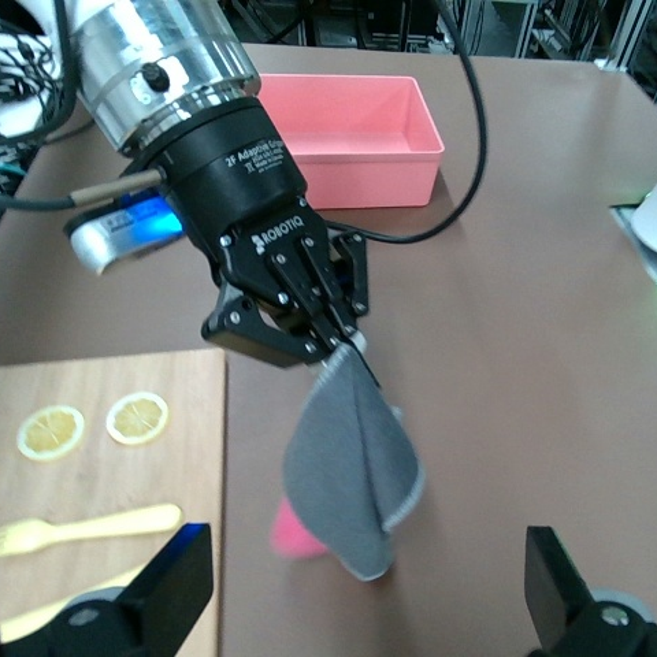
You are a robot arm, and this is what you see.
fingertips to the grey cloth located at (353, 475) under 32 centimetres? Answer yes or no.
yes
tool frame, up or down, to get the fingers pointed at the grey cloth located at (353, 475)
down
